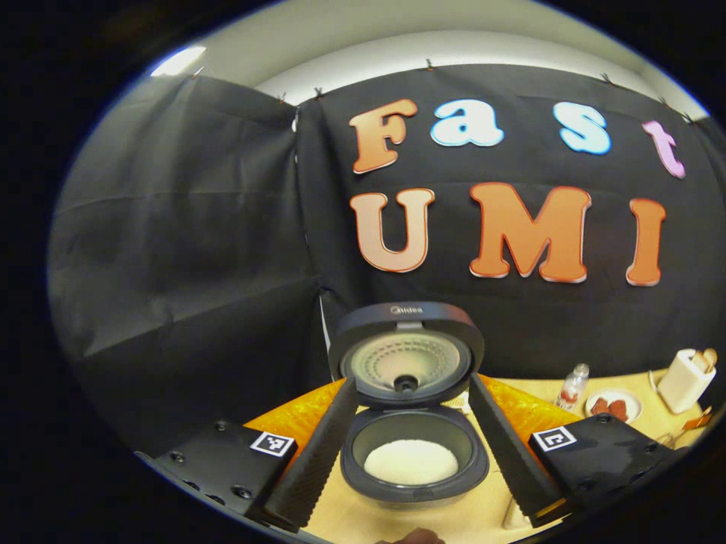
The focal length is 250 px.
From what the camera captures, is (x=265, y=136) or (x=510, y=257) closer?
(x=510, y=257)

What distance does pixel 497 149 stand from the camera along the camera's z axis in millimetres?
542

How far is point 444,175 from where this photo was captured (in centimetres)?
66.9

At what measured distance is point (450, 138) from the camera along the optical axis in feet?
2.061

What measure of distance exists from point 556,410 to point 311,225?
3.503 ft

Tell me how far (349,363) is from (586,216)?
69.2 centimetres

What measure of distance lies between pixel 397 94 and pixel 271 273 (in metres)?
0.932

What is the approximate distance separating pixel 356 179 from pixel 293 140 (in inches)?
18.71

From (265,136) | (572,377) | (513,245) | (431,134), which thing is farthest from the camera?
(265,136)

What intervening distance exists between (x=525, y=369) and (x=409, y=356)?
0.550m

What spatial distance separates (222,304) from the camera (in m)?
0.655

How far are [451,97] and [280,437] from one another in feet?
3.210

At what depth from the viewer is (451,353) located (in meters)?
0.321

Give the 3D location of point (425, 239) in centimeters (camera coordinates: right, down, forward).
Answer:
(19.7, -12.0, 74.7)

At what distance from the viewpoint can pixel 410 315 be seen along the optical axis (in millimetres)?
273

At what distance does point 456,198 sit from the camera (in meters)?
0.658

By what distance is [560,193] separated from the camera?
451mm

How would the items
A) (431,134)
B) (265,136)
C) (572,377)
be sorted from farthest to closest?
(265,136) > (431,134) > (572,377)

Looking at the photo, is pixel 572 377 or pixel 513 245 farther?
pixel 513 245

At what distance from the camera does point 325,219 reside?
1.014 meters

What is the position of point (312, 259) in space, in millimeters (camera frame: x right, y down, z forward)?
(-230, -63, 1082)

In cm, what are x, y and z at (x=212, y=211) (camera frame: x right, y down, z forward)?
(-48.8, -21.0, 64.0)
